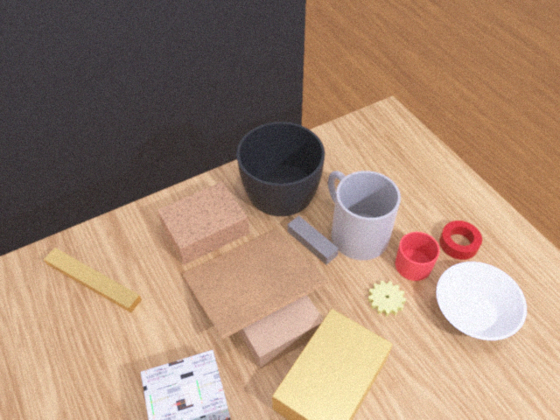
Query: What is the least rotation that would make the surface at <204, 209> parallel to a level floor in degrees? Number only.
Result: 0
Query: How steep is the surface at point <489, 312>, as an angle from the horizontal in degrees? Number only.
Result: 0
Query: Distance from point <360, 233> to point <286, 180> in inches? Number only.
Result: 6.9
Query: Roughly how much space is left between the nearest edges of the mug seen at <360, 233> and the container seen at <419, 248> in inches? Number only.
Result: 0.7
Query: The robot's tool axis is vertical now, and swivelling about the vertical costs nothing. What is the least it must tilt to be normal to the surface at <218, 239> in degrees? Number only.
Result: 90
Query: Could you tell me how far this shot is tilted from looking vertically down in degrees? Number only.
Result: 38
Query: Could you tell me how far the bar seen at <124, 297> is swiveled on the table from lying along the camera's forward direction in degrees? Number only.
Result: 60
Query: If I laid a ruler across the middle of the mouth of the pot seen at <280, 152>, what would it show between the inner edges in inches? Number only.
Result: 4.5
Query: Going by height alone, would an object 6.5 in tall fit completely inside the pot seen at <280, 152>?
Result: no
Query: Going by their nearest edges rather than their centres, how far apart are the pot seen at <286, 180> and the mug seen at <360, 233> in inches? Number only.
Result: 0.4
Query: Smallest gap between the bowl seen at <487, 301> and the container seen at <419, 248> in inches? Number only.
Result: 0.7
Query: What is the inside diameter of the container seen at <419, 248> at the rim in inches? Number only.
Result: 1.9
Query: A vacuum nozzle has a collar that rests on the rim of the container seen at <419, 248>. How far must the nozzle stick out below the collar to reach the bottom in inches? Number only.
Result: 1.5
